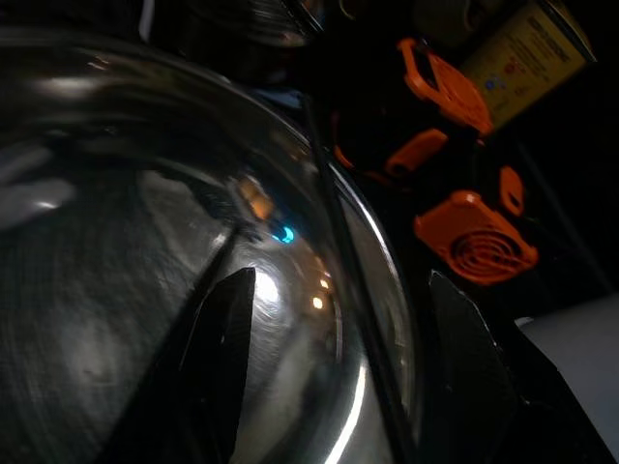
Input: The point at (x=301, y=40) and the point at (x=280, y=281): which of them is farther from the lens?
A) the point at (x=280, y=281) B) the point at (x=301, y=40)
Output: B
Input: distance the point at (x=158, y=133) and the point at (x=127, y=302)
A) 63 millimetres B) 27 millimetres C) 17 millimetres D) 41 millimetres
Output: A
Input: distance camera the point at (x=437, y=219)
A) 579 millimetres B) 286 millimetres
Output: B
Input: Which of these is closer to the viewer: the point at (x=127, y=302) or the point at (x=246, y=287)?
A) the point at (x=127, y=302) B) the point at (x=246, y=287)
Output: B
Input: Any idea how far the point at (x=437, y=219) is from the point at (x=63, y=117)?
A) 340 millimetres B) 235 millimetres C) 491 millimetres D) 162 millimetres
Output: B
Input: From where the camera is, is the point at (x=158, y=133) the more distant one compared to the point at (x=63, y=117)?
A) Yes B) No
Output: A
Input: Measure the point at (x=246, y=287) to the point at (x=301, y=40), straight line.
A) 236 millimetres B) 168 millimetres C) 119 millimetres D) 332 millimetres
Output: A
